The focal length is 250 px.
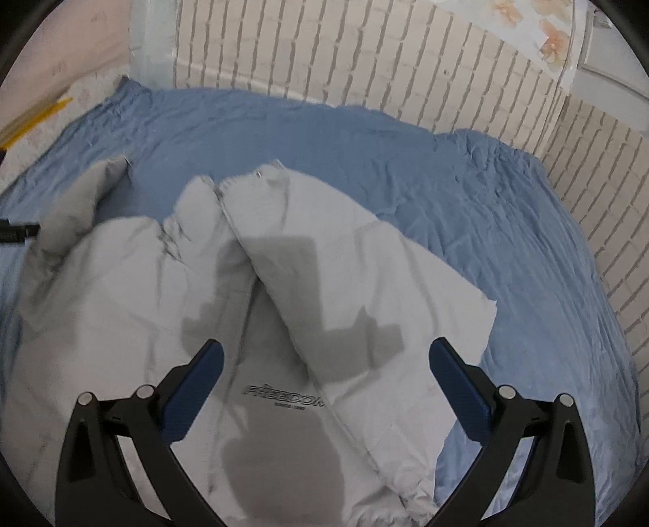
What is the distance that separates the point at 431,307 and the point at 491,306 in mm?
77

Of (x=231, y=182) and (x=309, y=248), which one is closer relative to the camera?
(x=309, y=248)

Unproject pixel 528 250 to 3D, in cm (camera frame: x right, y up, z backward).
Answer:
(48.7, 4.1, -45.1)

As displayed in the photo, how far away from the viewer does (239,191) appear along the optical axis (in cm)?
26.1

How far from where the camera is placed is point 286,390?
0.560ft

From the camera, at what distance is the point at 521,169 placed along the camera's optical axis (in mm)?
672

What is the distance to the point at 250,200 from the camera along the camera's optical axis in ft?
0.841

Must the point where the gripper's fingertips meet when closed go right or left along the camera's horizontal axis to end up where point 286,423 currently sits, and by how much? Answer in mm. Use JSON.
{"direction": "left", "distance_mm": 30}

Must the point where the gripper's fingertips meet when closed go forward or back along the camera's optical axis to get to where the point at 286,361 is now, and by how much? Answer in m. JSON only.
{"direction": "forward", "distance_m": 0.057}

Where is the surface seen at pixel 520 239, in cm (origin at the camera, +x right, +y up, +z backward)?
(47.8, 7.0, -47.2)

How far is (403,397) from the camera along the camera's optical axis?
0.177 meters

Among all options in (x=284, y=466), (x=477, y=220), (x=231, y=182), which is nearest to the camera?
(x=284, y=466)

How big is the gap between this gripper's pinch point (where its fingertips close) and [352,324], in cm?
6.3

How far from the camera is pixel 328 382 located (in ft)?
0.547

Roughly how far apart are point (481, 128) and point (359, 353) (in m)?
1.095

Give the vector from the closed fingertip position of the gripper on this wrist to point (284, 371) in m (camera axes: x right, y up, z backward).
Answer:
(-0.033, -0.044, -0.052)

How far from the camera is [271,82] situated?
78.0 centimetres

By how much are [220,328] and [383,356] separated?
13.6 centimetres

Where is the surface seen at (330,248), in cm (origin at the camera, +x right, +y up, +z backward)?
(0.4, 1.8, -23.2)

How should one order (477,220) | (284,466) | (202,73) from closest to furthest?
(284,466), (477,220), (202,73)

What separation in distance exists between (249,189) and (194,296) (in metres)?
0.132

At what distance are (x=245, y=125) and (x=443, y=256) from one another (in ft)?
1.902

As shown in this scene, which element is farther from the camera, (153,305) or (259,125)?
(259,125)

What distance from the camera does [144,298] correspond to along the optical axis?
0.598ft

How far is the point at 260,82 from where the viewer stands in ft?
2.543

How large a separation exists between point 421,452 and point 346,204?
24.8cm

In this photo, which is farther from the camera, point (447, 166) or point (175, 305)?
point (447, 166)
